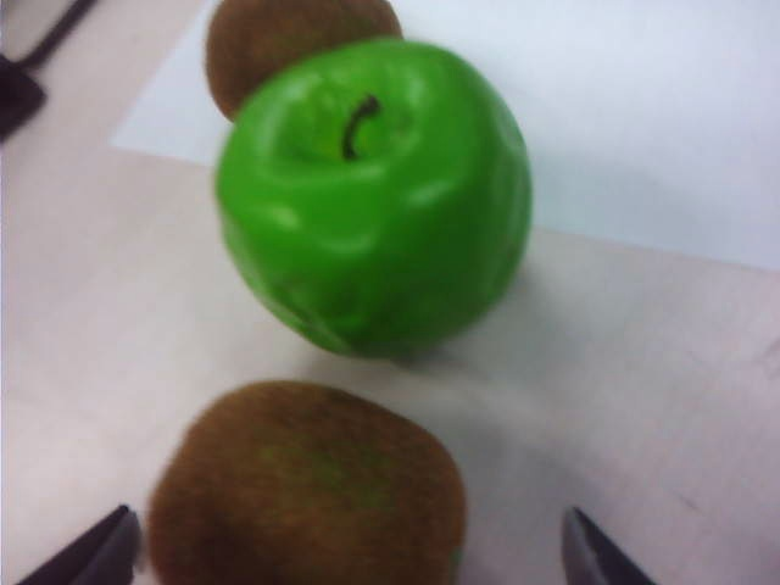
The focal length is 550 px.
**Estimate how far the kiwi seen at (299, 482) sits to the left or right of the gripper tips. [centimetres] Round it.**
left by 1

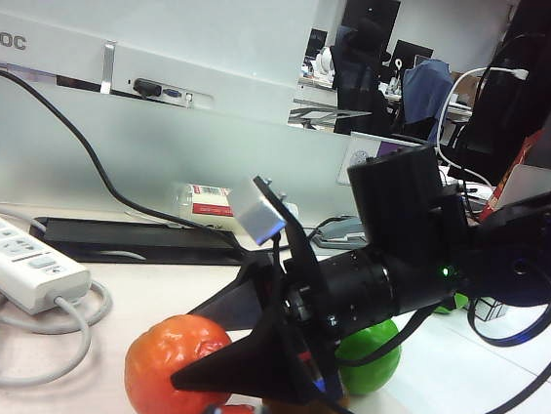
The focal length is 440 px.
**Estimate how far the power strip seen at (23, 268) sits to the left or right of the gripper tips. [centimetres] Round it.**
left by 22

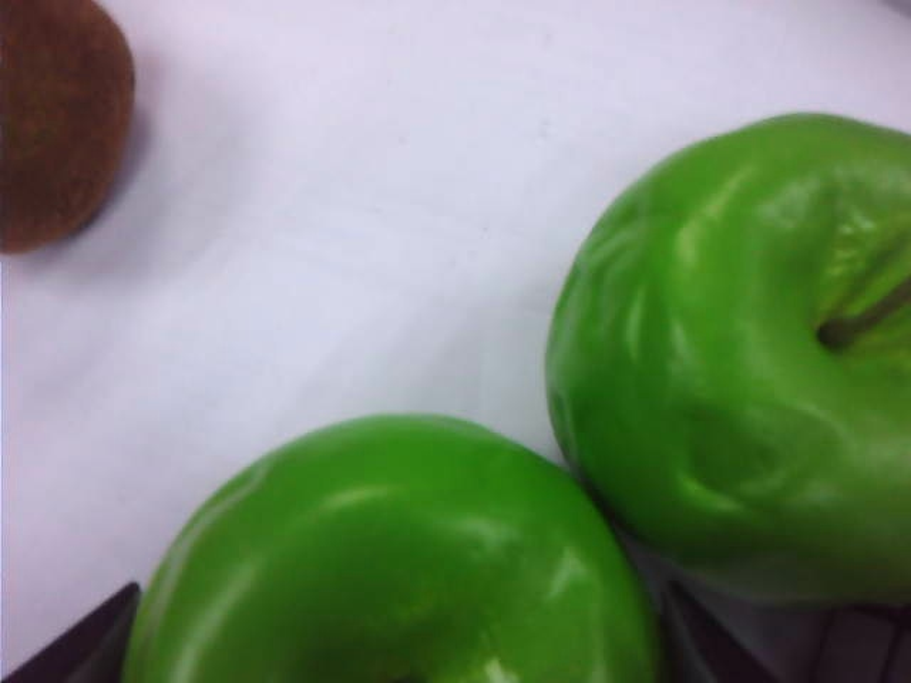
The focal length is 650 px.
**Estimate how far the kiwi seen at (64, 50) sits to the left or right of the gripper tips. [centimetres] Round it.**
left by 8

